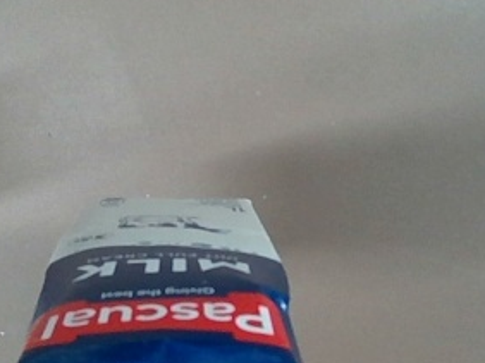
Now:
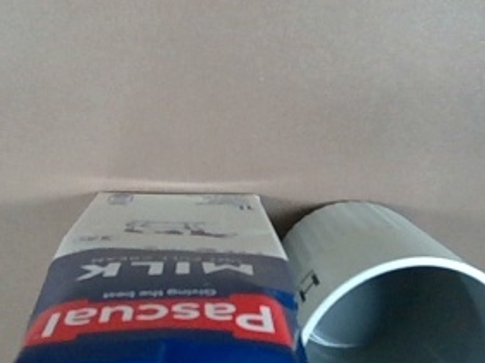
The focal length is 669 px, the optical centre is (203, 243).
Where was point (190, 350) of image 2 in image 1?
moved
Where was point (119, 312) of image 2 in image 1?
moved
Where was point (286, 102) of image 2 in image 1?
out of view
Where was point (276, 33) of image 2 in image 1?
out of view
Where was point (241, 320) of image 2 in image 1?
moved
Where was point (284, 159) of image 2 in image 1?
out of view
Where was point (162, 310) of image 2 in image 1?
moved
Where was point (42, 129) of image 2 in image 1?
out of view
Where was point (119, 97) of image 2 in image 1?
out of view
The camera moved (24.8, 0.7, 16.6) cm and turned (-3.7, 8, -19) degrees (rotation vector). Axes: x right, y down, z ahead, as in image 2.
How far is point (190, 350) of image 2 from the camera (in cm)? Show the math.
Match in image 1: it moved, so can't triangulate
Depth by eye ≈ 12.5 cm
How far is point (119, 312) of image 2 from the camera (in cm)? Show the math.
Match in image 1: it moved, so can't triangulate
Depth by eye ≈ 14.0 cm
